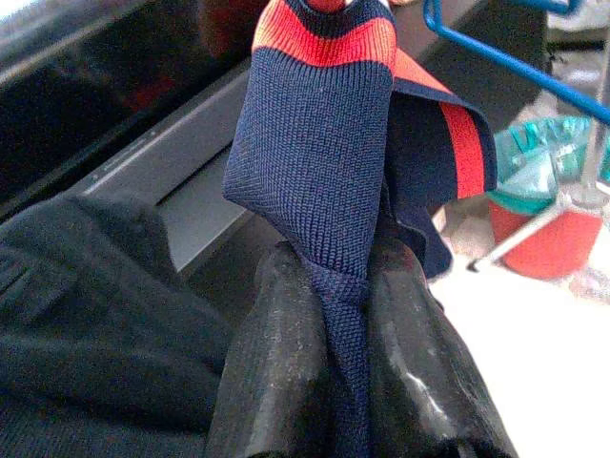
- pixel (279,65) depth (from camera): 83 mm
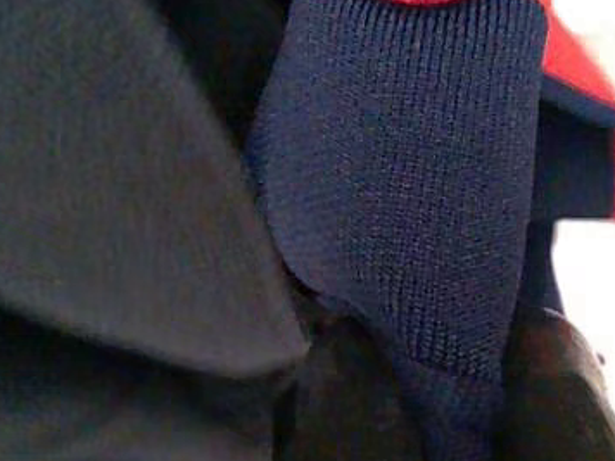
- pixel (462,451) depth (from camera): 67 mm
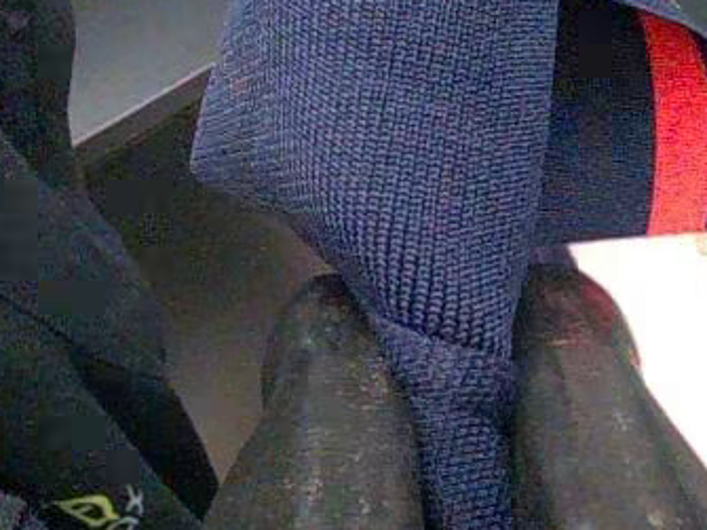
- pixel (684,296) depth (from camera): 915 mm
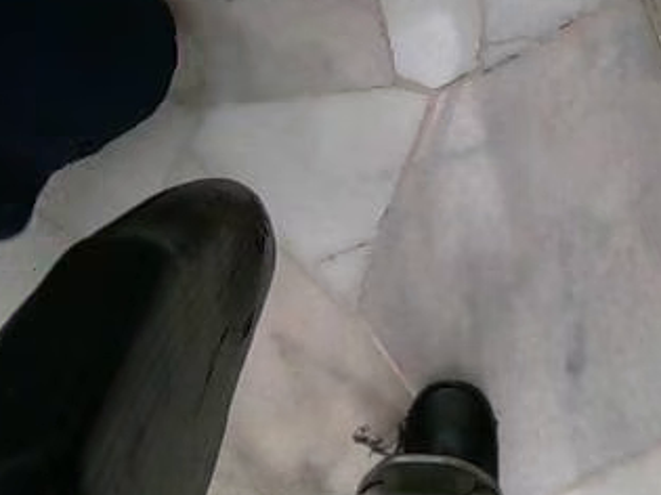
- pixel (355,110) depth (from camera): 648 mm
